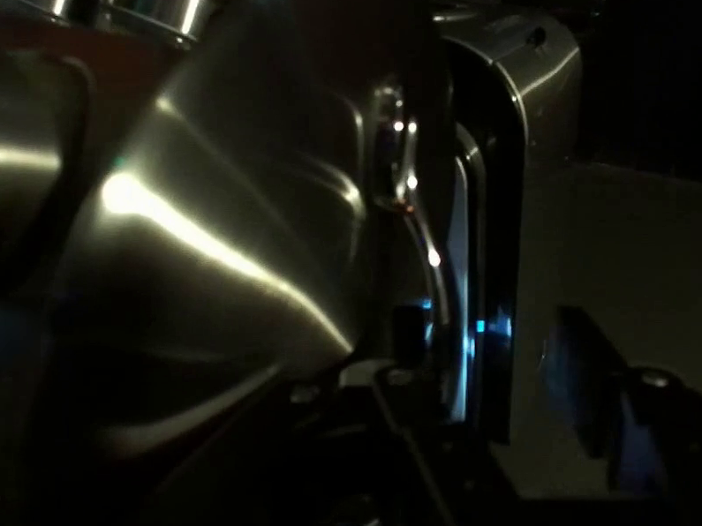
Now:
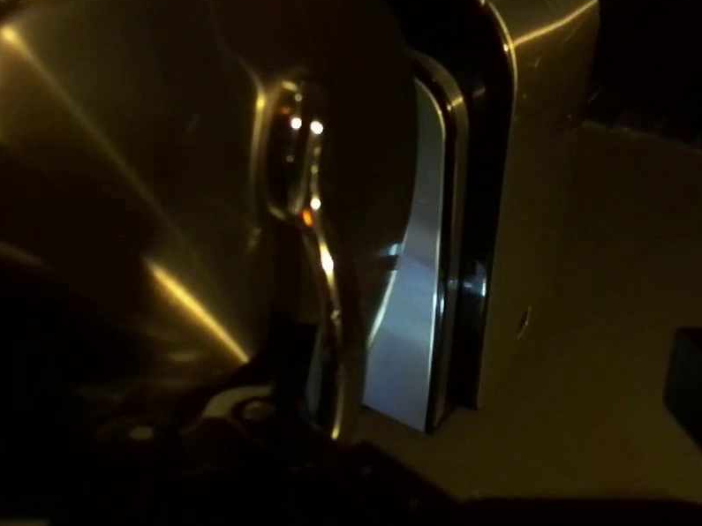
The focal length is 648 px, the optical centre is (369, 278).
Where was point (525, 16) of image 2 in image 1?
[525, 70]
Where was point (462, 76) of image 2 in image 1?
[475, 129]
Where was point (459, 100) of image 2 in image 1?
[475, 150]
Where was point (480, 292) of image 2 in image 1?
[506, 331]
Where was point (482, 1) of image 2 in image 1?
[490, 61]
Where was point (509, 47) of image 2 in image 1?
[517, 98]
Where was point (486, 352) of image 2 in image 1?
[515, 386]
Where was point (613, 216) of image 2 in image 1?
[605, 248]
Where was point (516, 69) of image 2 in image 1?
[525, 118]
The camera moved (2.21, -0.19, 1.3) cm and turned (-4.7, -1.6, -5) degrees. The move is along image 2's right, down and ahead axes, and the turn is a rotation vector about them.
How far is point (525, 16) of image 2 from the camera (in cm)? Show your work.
Match in image 1: (525, 70)
Lens distortion: small
Without the rotation = (525, 70) rotated by (4.7, 1.6, 5) degrees = (570, 24)
Shift in x = 570 − 525 = 45 px
Pixels from centre = 570 − 369 = 201 px
Depth = (focal length × move right − pixels from centre × move ahead) / shift = (648 × 2.21 − 201 × 1.3) / 45 = (1432.08 − 261.3) / 45 = 1170.78 / 45 = 26.0 cm
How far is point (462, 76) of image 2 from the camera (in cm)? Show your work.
Match in image 1: (475, 129)
Lens distortion: small
Without the rotation = (475, 129) rotated by (4.7, 1.6, 5) degrees = (512, 82)
Shift in x = 512 − 462 = 50 px
Pixels from centre = 512 − 369 = 143 px
Depth = (focal length × move right − pixels from centre × move ahead) / shift = (648 × 2.21 − 143 × 1.3) / 50 = (1432.08 − 185.9) / 50 = 1246.18 / 50 = 24.9 cm
